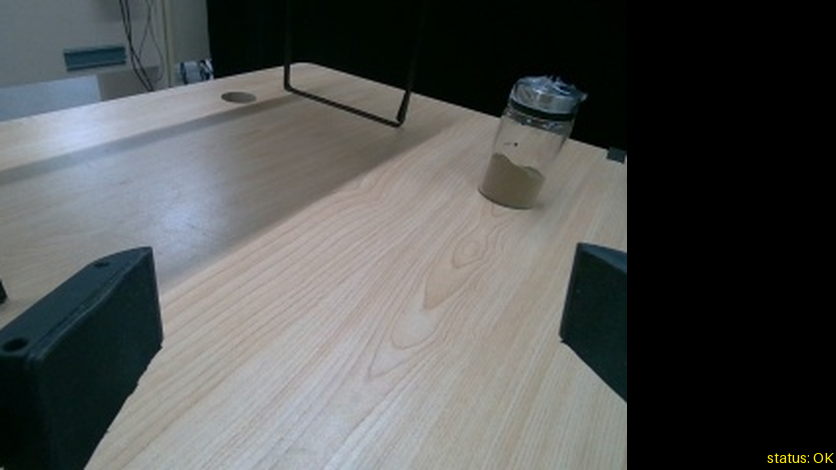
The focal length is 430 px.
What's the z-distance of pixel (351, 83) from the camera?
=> By my estimate, pixel (351, 83) is 754 millimeters from the camera.
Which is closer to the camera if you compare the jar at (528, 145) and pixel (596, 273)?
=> Between the jar at (528, 145) and pixel (596, 273), the one more in the foreground is pixel (596, 273).
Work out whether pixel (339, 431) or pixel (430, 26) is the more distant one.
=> Of the two, pixel (339, 431) and pixel (430, 26), the farther is pixel (430, 26).
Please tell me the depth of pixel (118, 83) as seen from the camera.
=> Pixel (118, 83) has a depth from the camera of 1985 millimeters.
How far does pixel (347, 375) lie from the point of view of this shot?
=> The range from the camera to pixel (347, 375) is 250 millimeters.
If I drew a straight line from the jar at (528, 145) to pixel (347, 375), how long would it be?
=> A straight line from the jar at (528, 145) to pixel (347, 375) would be 292 millimeters long.
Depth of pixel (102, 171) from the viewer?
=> By my estimate, pixel (102, 171) is 423 millimeters from the camera.
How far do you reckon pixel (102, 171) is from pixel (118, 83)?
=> The actual distance between pixel (102, 171) and pixel (118, 83) is close to 1829 millimeters.
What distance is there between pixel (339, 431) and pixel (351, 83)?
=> The segment joining pixel (339, 431) and pixel (351, 83) has a length of 652 millimeters.
